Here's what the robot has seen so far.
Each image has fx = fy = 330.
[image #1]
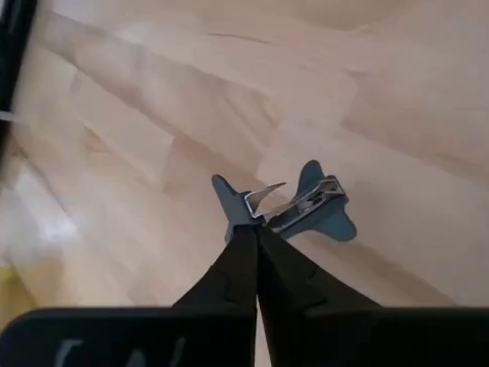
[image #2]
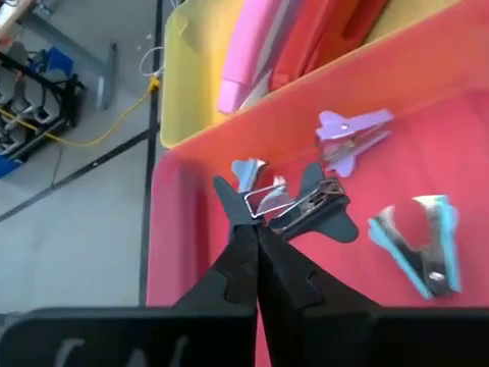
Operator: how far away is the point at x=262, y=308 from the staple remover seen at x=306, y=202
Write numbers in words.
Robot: five centimetres
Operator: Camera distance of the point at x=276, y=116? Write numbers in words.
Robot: twenty-four centimetres
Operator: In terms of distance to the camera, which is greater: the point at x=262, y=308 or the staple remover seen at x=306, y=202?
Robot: the staple remover seen at x=306, y=202
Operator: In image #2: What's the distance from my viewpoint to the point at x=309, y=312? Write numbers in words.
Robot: six centimetres
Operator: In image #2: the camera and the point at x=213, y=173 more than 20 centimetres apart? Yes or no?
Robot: yes
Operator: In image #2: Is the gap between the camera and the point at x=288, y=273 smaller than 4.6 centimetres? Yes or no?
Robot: no
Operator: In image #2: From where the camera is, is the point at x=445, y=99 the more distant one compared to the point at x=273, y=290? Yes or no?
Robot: yes
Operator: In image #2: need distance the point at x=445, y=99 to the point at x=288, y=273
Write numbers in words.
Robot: twenty-two centimetres
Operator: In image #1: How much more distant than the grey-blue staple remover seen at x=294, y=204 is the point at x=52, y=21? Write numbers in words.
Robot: twenty-six centimetres
